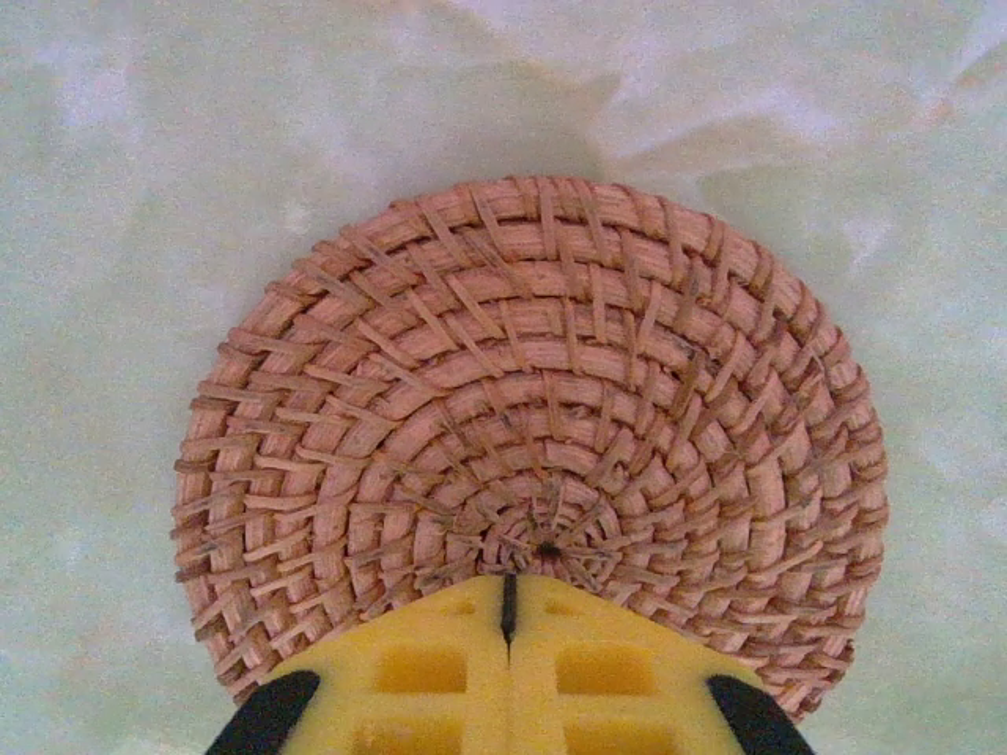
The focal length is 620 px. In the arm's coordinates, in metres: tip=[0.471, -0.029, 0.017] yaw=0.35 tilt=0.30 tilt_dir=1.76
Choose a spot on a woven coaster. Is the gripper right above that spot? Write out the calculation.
Woven coaster: at (535, 409)
Spot straight below the gripper: (510, 570)
Error right in the image ≈ 0.003 m
Error up in the image ≈ 0.028 m
Image right, in the arm's axes = (cos(yaw), sin(yaw)) = (cos(0.35), sin(0.35)) = (0.939, 0.343)
Image up, in the arm's axes = (-sin(yaw), cos(yaw)) = (-0.343, 0.939)
Move = error right × image right + error up × image up = 0.003 × (0.939, 0.343) + 0.028 × (-0.343, 0.939) = (-0.007, 0.027) m
New position = tip + move = (0.471, -0.029) + (-0.007, 0.027) = (0.464, -0.002) m
Distance to move = √((-0.007)² + 0.027²) = 0.028 m
Lined up (within 0.02 m)? 0.028 ≥ 0.02, so no
